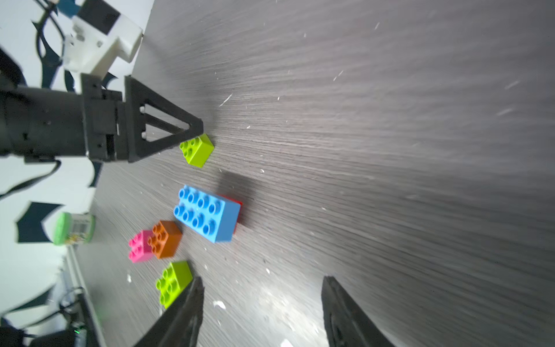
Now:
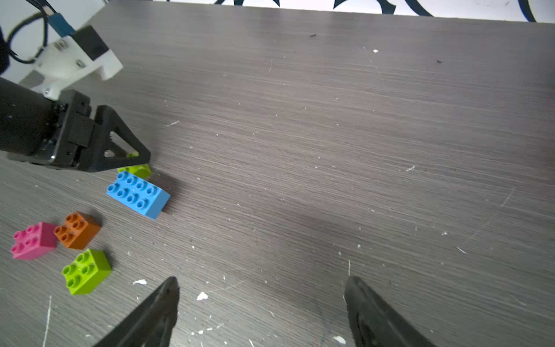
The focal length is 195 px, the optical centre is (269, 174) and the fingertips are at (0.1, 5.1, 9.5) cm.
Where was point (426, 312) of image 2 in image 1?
out of view
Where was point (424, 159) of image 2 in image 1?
out of view
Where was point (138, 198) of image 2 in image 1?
[203, 221]
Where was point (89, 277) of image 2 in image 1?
[174, 294]
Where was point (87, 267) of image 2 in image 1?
[170, 285]
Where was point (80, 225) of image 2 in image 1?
[162, 237]
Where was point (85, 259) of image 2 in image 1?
[169, 275]
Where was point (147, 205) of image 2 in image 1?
[214, 229]
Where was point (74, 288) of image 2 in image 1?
[165, 304]
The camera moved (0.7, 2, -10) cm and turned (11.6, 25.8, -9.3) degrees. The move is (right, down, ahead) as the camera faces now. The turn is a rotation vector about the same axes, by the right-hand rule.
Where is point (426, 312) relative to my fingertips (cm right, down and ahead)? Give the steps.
Same point in image 1: out of view, so can't triangulate
Depth by eye ≈ 17.0 cm
Right of the camera ≈ 13.8 cm
Down from the camera ≈ 11.3 cm
Offset = (right, down, depth) − fingertips = (13.8, 11.3, 17.0) − (0.1, 5.1, 9.5) = (13.7, 6.2, 7.5) cm
Would the fingertips close on that exact spot? no
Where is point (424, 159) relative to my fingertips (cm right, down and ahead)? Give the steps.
Same point in image 1: out of view, so can't triangulate
Depth by eye ≈ 22.9 cm
Right of the camera ≈ 18.4 cm
Down from the camera ≈ -1.7 cm
Offset = (right, down, depth) − fingertips = (18.4, -1.7, 22.9) − (0.1, 5.1, 9.5) = (18.3, -6.8, 13.4) cm
Would the fingertips close on that exact spot? no
